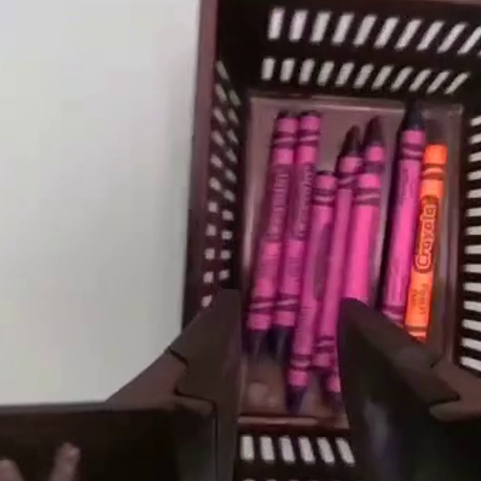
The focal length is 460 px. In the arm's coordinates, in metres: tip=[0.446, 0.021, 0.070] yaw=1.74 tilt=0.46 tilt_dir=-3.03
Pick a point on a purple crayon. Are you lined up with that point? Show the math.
Purple crayon: at (261, 309)
Spot straight below the gripper: (274, 308)
Error right in the picture ≈ -0.004 m
Error up in the picture ≈ 0.000 m
Picture right, in the arm's axes = (cos(yaw), sin(yaw)) = (cos(1.74), sin(1.74)) = (-0.168, 0.986)
Picture up, in the arm's axes = (-sin(yaw), cos(yaw)) = (-0.986, -0.168)
Move = error right · picture right + error up · picture up = -0.004 · (-0.168, 0.986) + 0.000 · (-0.986, -0.168) = (0.001, -0.004) m
Goal = tip + move = (0.446, 0.021) + (0.001, -0.004) = (0.447, 0.017) m
Distance to move = √(0.001² + (-0.004)²) = 0.004 m
Lined up (within 0.02 m)? 0.004 < 0.02, so yes
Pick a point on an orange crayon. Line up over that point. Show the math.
Orange crayon: at (419, 309)
Spot straight below the gripper: (274, 308)
Error right in the picture ≈ 0.053 m
Error up in the picture ≈ 0.000 m
Picture right, in the arm's axes = (cos(yaw), sin(yaw)) = (cos(1.74), sin(1.74)) = (-0.168, 0.986)
Picture up, in the arm's axes = (-sin(yaw), cos(yaw)) = (-0.986, -0.168)
Move = error right · picture right + error up · picture up = 0.053 · (-0.168, 0.986) + 0.000 · (-0.986, -0.168) = (-0.009, 0.052) m
Goal = tip + move = (0.446, 0.021) + (-0.009, 0.052) = (0.437, 0.073) m
Distance to move = √((-0.009)² + 0.052²) = 0.053 m
Lined up before the move (within 0.02 m)? 0.053 ≥ 0.02, so no
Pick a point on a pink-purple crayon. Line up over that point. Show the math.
Pink-purple crayon: at (308, 125)
Spot straight below the gripper: (274, 308)
Error right in the picture ≈ 0.012 m
Error up in the picture ≈ 0.066 m
Picture right, in the arm's axes = (cos(yaw), sin(yaw)) = (cos(1.74), sin(1.74)) = (-0.168, 0.986)
Picture up, in the arm's axes = (-sin(yaw), cos(yaw)) = (-0.986, -0.168)
Move = error right · picture right + error up · picture up = 0.012 · (-0.168, 0.986) + 0.066 · (-0.986, -0.168) = (-0.067, 0.001) m
Goal = tip + move = (0.446, 0.021) + (-0.067, 0.001) = (0.379, 0.022) m
Distance to move = √((-0.067)² + 0.001²) = 0.067 m
Lined up before the move (within 0.02 m)? 0.067 ≥ 0.02, so no
